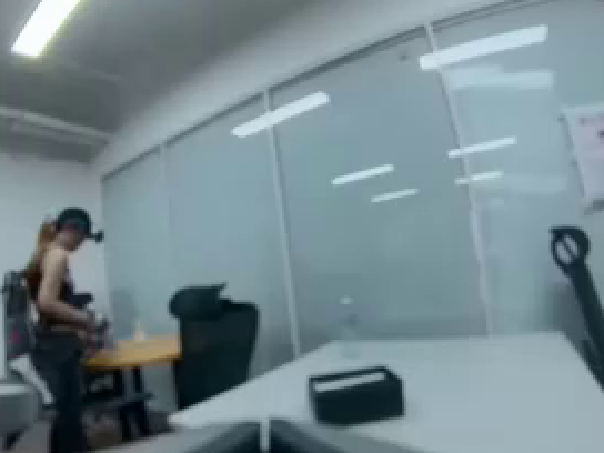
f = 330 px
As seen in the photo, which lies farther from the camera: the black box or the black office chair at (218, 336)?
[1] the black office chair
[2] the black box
[1]
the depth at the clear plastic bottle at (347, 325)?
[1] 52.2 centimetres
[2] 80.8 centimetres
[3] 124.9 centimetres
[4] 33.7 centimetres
[3]
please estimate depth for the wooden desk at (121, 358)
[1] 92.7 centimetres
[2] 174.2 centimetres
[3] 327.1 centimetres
[2]
